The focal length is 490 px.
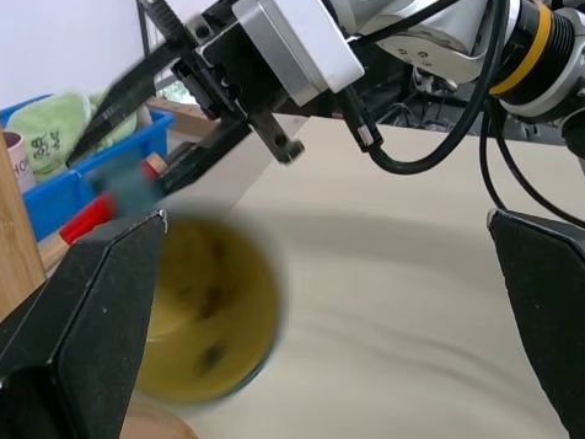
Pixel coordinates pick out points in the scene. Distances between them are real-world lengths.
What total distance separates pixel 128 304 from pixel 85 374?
0.057 feet

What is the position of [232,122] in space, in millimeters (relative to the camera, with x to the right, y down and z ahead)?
(-27, -44, 219)

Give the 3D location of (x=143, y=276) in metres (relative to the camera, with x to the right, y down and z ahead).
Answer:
(-0.027, 0.010, 0.090)

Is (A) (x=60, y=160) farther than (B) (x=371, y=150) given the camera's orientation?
Yes

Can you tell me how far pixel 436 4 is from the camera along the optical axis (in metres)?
0.243

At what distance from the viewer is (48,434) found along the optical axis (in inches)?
2.51

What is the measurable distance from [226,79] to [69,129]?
1.650ft

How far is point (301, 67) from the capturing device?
201mm

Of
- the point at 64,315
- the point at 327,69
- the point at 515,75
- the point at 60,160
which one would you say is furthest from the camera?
the point at 60,160

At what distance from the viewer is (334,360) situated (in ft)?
1.240

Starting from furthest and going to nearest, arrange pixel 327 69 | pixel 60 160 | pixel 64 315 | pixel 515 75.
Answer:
1. pixel 60 160
2. pixel 515 75
3. pixel 327 69
4. pixel 64 315

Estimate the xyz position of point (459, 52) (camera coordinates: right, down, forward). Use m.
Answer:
(0.093, -0.094, 0.270)

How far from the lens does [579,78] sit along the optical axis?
0.282 m

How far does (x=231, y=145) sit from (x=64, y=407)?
17.0cm

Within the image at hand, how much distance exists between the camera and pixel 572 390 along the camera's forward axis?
0.076 metres

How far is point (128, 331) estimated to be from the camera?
8.2cm

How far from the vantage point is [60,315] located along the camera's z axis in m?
0.065

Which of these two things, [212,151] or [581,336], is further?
[212,151]

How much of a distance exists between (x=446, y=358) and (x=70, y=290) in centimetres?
35.6

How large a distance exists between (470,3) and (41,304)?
0.859ft

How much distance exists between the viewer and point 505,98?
0.307 m

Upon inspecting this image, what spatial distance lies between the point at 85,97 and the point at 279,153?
528 mm
